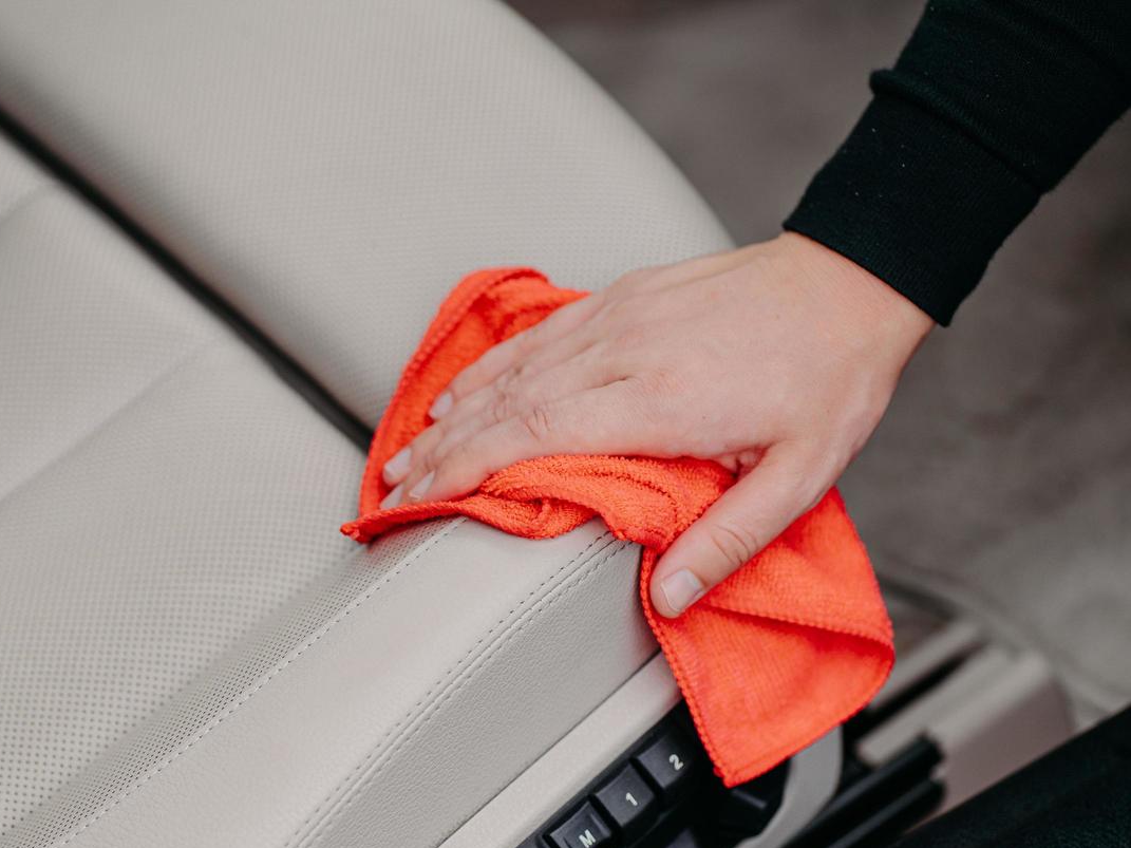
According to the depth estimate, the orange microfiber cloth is 0.656 metres from the camera.
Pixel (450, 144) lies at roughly 0.740 metres from the camera.
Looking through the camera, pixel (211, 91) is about 0.761 metres away.
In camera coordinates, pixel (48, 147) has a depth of 0.800 metres.
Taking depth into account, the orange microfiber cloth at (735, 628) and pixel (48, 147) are 0.340 metres apart.
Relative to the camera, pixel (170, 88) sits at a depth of 0.764 metres.
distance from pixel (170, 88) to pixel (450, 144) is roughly 0.111 metres
